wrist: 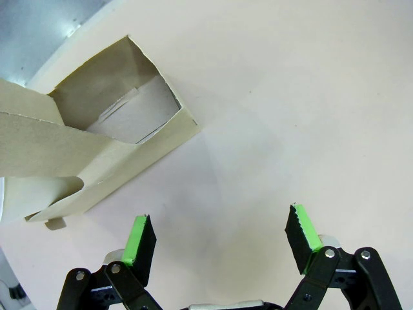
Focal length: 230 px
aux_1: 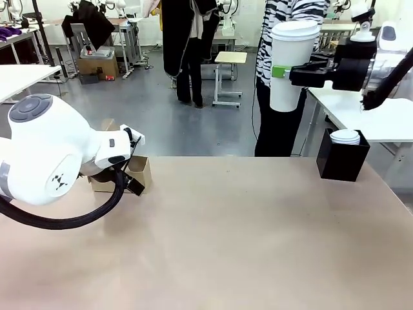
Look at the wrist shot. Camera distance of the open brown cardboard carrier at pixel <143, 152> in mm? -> 209 millimetres.
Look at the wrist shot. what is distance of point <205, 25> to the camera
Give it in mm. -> 251 millimetres.
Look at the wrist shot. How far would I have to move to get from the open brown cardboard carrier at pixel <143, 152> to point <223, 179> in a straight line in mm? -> 85 millimetres.
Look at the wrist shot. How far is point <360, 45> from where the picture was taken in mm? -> 222 millimetres.
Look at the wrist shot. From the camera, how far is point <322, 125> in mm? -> 227 millimetres.
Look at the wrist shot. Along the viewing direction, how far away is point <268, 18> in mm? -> 241 millimetres.
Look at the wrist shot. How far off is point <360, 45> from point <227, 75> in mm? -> 178 millimetres.
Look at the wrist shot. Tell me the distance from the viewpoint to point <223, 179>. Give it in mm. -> 240 millimetres.
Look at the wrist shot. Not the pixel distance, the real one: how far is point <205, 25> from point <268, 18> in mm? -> 77 millimetres.
